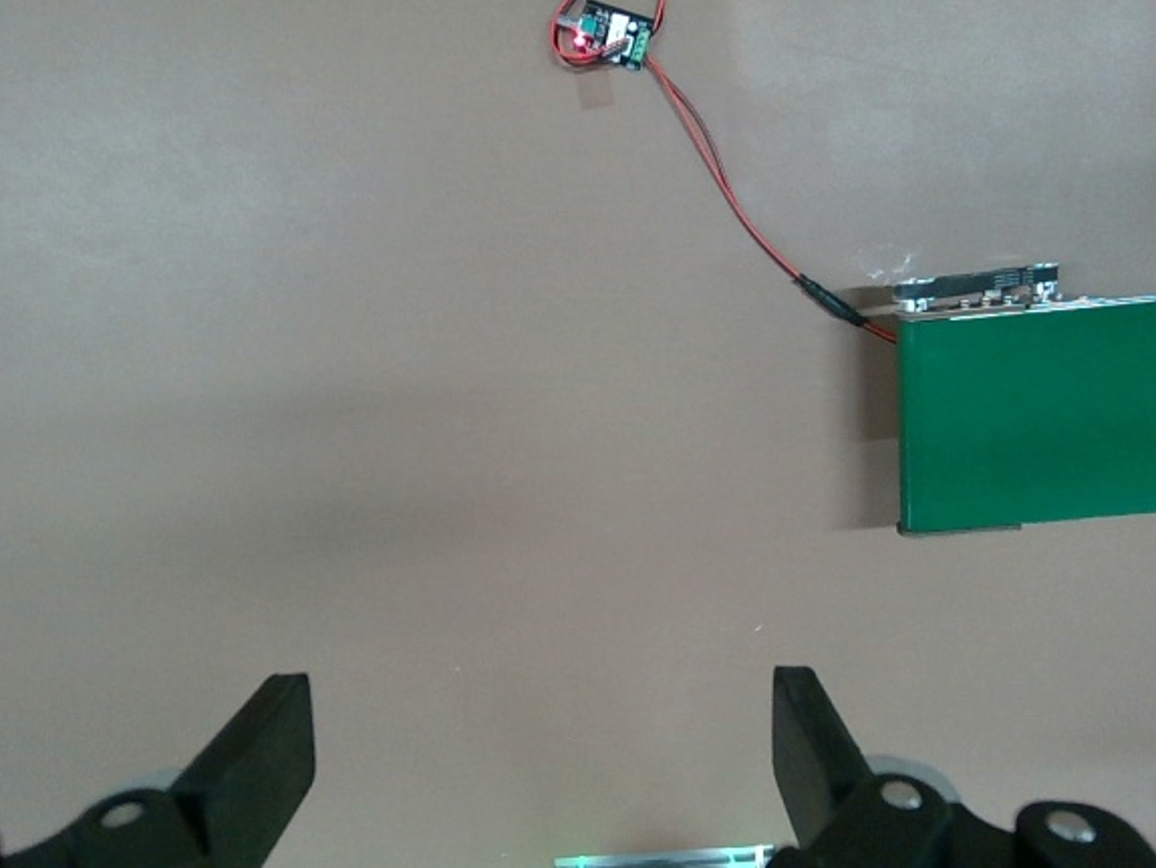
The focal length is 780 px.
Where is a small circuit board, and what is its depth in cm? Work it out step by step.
Position in the image: (611, 27)
Edges: (578, 24), (647, 46)
Size in the image = sqrt((647 - 578)^2 + (46 - 24)^2) = 72 px
Real size: about 5.0 cm
Depth = focal length * real size / size in the image = 780 * 5.0 / 72 = 54.2 cm
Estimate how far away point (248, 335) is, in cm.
59.1
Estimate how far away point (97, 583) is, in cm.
63.5
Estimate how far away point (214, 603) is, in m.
0.64
